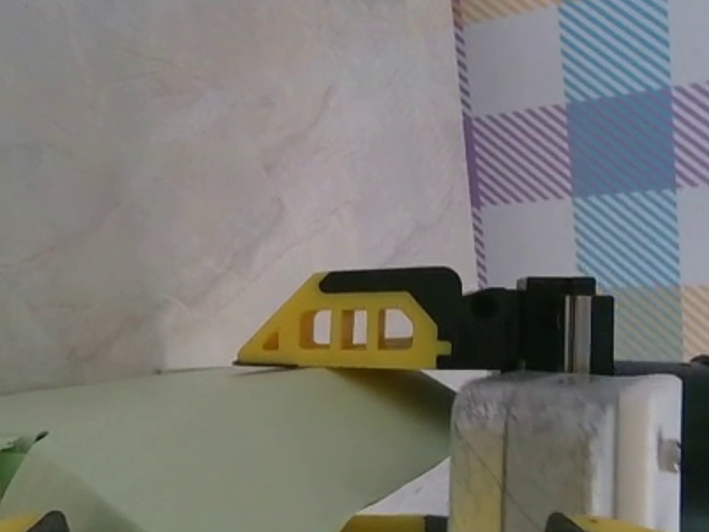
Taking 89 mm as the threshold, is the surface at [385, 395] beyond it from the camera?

Yes

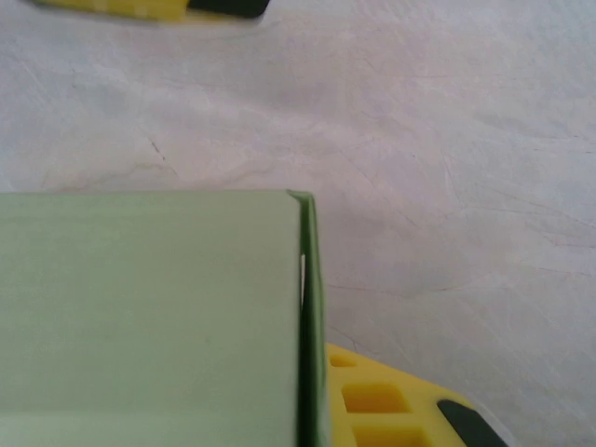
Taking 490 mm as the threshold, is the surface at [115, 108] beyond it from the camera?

No

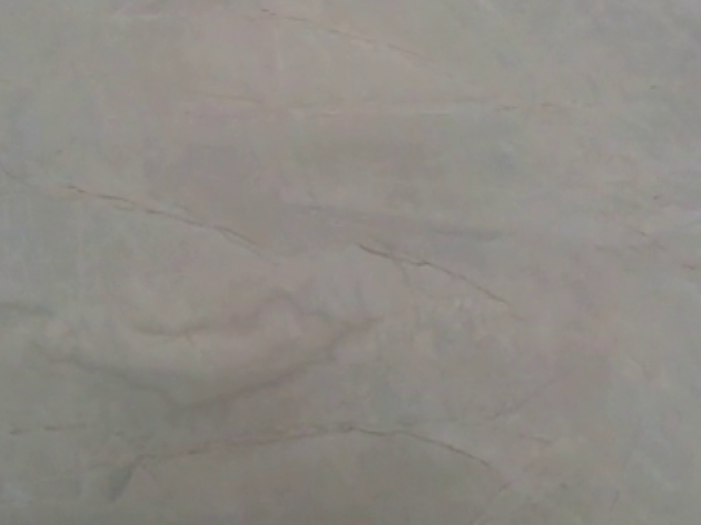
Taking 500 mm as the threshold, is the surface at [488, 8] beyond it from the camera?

No

